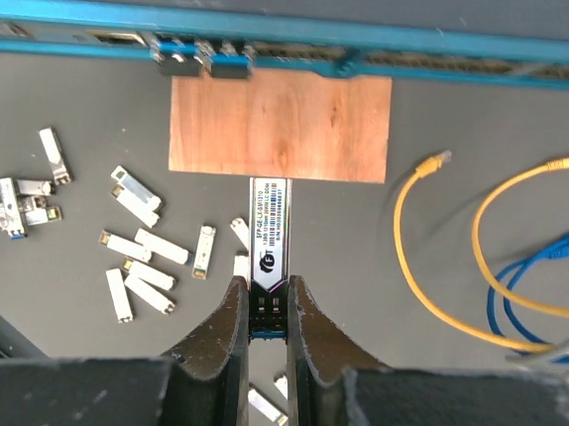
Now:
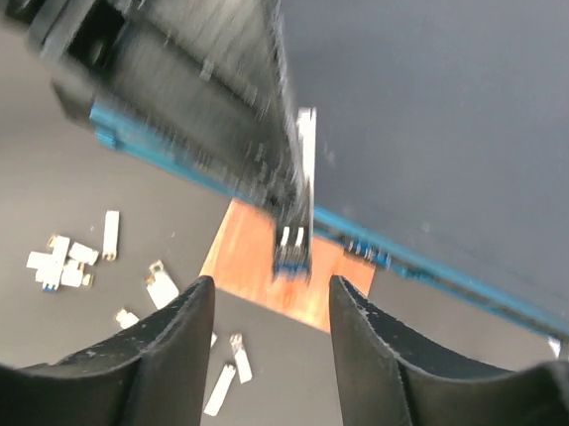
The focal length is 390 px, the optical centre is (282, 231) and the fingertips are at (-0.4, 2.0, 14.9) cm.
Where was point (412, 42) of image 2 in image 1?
out of view
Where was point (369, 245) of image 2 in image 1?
[198, 40]
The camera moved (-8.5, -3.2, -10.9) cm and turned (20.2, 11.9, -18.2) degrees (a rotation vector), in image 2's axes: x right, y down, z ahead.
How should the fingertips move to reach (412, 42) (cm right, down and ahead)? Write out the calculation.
Match in image 1: out of view, so can't triangulate
Depth ≈ 24.8 cm
Right of the camera ≈ 8.4 cm
Down from the camera ≈ -12.2 cm
From the fingertips = (right, down, depth) − fingertips = (8.4, -12.2, 24.8) − (-0.4, 2.0, 14.9) = (8.8, -14.2, 9.9) cm
If I closed now, would that point be between the fingertips? no
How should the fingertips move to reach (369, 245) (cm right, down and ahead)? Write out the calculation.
Match in image 1: (198, 40)
Lens distortion: small
Without the rotation = (198, 40) rotated by (-20.2, -11.9, 18.2) degrees = (164, 156)
Parallax in x = 164 − 369 = -205 px
Pixels from centre = 164 − 282 = -118 px
Depth = (focal length × move right − pixels from centre × move ahead) / parallax = (390 × (-8.5) − (-118) × (-10.9)) / (-205) = (-3315 − 1286.2) / (-205) = -4601.2 / (-205) = 22.4 cm
Right of the camera = (x − centre x) × depth / focal length = (369 − 282) × 22.4 / 390 = 5.0 cm
Down from the camera = (y − centre y) × depth / focal length = (245 − 231) × 22.4 / 390 = 0.8 cm
From the fingertips = (right, down, depth) − fingertips = (5.0, 0.8, 22.4) − (-0.4, 2.0, 14.9) = (5.4, -1.2, 7.5) cm
If I closed now, would that point be between the fingertips? no
